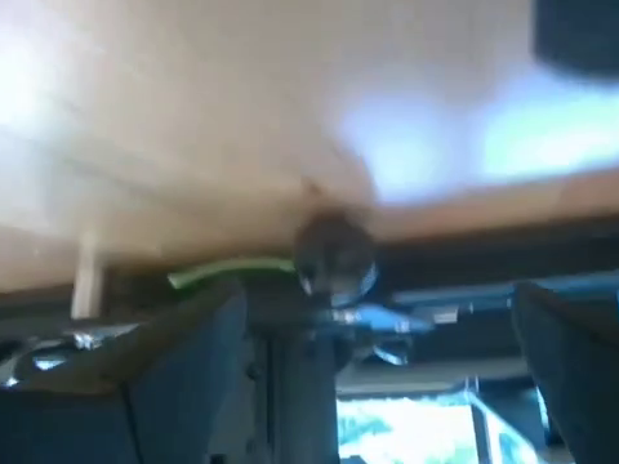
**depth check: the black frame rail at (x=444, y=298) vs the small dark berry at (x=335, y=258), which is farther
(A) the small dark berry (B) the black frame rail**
(B) the black frame rail

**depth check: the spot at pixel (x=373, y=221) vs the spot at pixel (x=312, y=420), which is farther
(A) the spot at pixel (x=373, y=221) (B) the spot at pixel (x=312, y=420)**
(B) the spot at pixel (x=312, y=420)

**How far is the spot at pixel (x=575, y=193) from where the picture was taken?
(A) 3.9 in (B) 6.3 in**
(A) 3.9 in

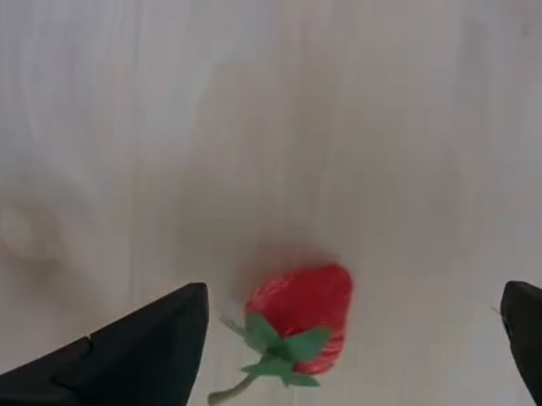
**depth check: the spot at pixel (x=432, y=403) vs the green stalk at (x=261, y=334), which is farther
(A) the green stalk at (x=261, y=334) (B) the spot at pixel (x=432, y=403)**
(B) the spot at pixel (x=432, y=403)

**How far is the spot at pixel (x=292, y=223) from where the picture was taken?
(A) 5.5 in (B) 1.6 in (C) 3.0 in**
(A) 5.5 in

